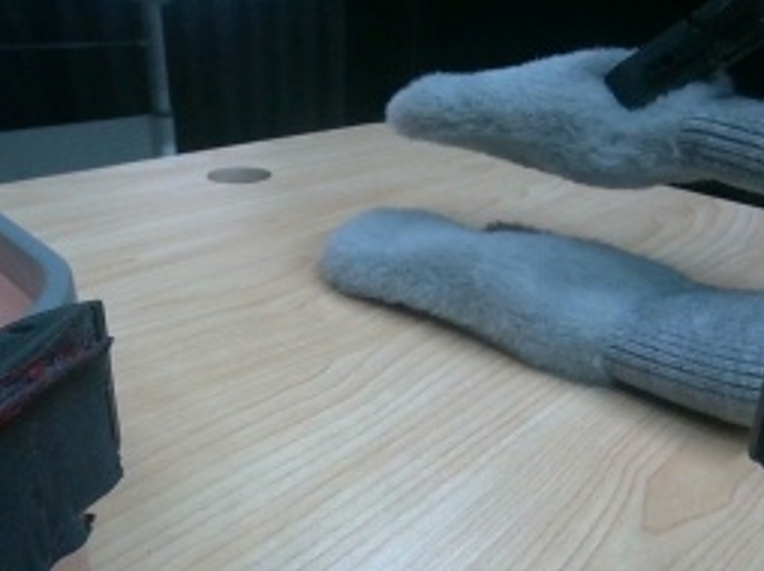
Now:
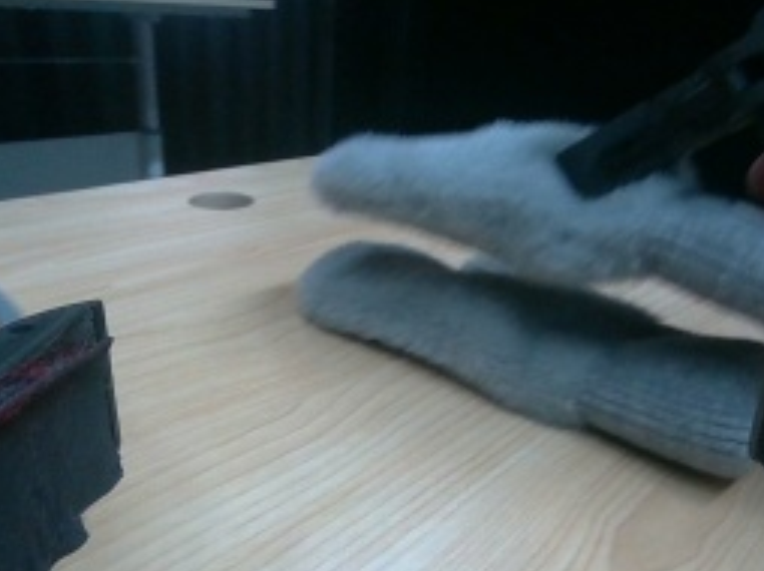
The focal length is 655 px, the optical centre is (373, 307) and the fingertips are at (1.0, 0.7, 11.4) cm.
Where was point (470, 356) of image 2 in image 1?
[496, 315]
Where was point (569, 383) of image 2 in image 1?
[597, 339]
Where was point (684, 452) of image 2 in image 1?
[713, 403]
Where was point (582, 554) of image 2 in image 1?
[614, 503]
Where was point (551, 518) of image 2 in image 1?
[583, 469]
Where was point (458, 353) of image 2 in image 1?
[484, 313]
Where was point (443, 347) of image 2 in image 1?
[469, 307]
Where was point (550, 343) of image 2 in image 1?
[576, 300]
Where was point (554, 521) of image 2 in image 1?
[586, 472]
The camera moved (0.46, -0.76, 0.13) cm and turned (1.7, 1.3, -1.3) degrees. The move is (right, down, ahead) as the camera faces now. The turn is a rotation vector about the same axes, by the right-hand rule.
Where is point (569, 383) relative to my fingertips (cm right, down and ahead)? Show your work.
Match in image 1: (597, 339)
Lens distortion: small
With the camera's turn undone = (597, 339) rotated by (-1.7, -1.3, 1.3) degrees = (580, 363)
Shift in y = 363 - 383 = -20 px
Pixels from centre = 363 - 307 = 56 px
Depth = (focal length * move down - pixels from centre * move ahead) / shift = (655 * (-0.76) - 56 * 0.13) / (-20) = (-497.8 - 7.28) / (-20) = -505.08 / (-20) = 25.3 cm
Right of the camera = (x - centre x) * depth / focal length = (569 - 373) * 25.3 / 655 = 7.6 cm
Down from the camera = (y - centre y) * depth / focal length = (383 - 307) * 25.3 / 655 = 2.9 cm
Offset = (right, down, depth) - fingertips = (7.6, 2.9, 25.3) - (1.0, 0.7, 11.4) = (6.6, 2.2, 13.9) cm
Would closing now pinch that exact spot? no
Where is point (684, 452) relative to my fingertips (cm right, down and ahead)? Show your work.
Match in image 1: (713, 403)
Lens distortion: small
With the camera's turn undone = (713, 403) rotated by (-1.7, -1.3, 1.3) degrees = (694, 429)
Shift in y = 429 - 452 = -23 px
Pixels from centre = 429 - 307 = 122 px
Depth = (focal length * move down - pixels from centre * move ahead) / shift = (655 * (-0.76) - 122 * 0.13) / (-23) = (-497.8 - 15.86) / (-23) = -513.66 / (-23) = 22.3 cm
Right of the camera = (x - centre x) * depth / focal length = (684 - 373) * 22.3 / 655 = 10.6 cm
Down from the camera = (y - centre y) * depth / focal length = (452 - 307) * 22.3 / 655 = 4.9 cm
Offset = (right, down, depth) - fingertips = (10.6, 4.9, 22.3) - (1.0, 0.7, 11.4) = (9.6, 4.2, 10.9) cm
Would closing now pinch that exact spot? no
